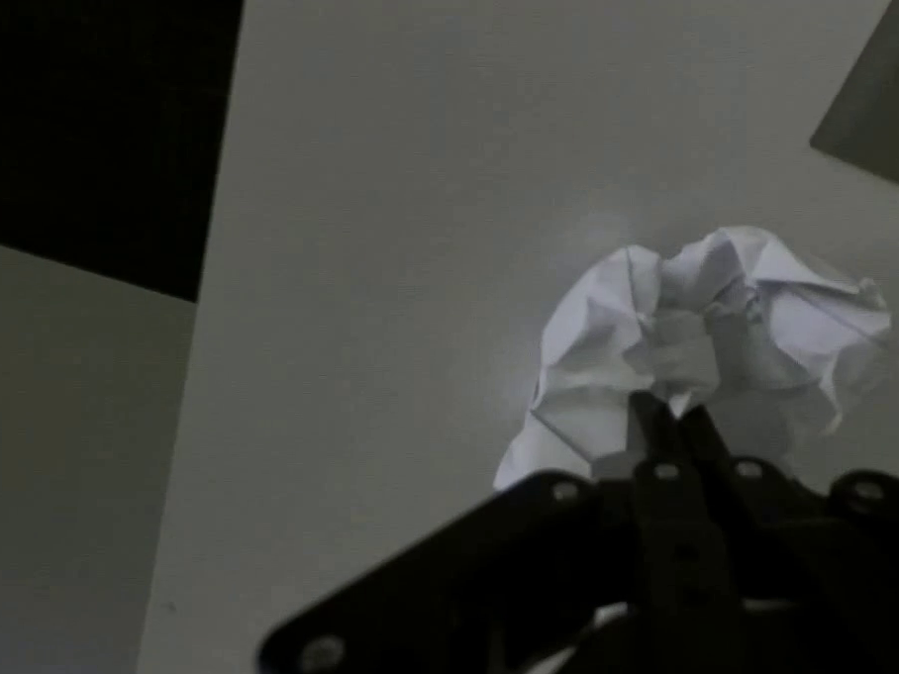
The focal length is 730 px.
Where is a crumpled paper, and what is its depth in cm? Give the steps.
Location: (684, 347)
Endpoints: (538, 365), (889, 333)
Size in pixels = √((889 − 538)² + (365 − 333)²) = 352 px
Real size ≈ 8.0 cm
Distance = focal length × real size / size in pixels = 730 × 8.0 / 352 = 16.6 cm
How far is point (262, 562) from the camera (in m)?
0.239
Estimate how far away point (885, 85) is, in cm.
16.5
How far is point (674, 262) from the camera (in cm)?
17.4
